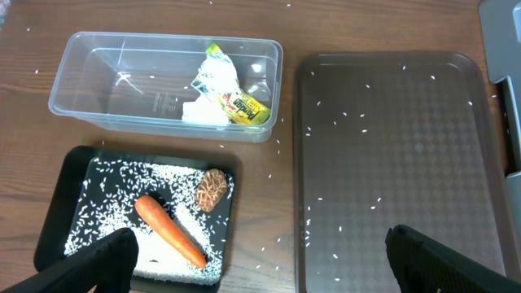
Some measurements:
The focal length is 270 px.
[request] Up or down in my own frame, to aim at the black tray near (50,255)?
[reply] down
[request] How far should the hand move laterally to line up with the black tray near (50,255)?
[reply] left 0.314 m
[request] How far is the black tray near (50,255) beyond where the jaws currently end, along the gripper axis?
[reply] 0.204 m
